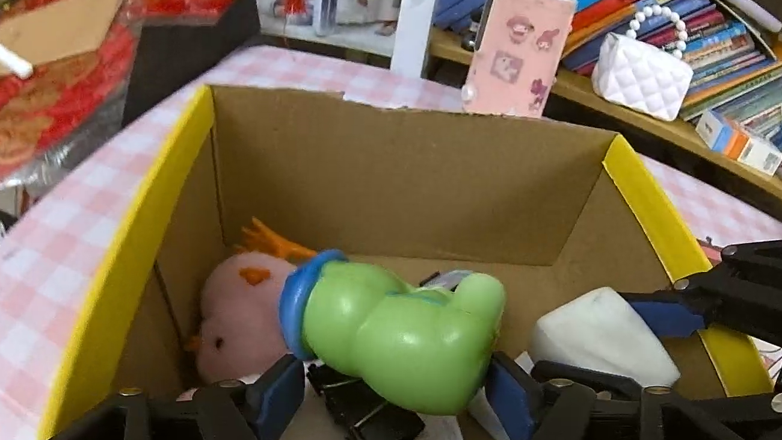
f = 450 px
Operator: Of the two objects the green toy and the white purse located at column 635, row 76, which is shorter lengthwise in real life?
Options: the green toy | the white purse
Robot: the green toy
Operator: How do I get the green toy located at column 421, row 345 to the location of the white purse located at column 635, row 76? Answer in camera directions: left/right, up/down, forward/back.
Options: left: 11.0 in, down: 9.3 in, forward: 13.2 in | left: 11.0 in, up: 9.3 in, forward: 13.2 in | right: 11.0 in, up: 9.3 in, forward: 13.2 in | right: 11.0 in, down: 9.3 in, forward: 13.2 in
Robot: right: 11.0 in, up: 9.3 in, forward: 13.2 in
Operator: Could you check if the green toy is to the left or right of the cardboard box located at column 555, row 209 in this image?
Options: right | left
Robot: left
Operator: If the white purse is the reference, is the cardboard box located at column 555, row 209 farther from the camera or closer?
Options: closer | farther
Robot: closer
Operator: Up or down: where is the white purse in the image relative to the cardboard box located at column 555, row 209?
Options: up | down
Robot: up
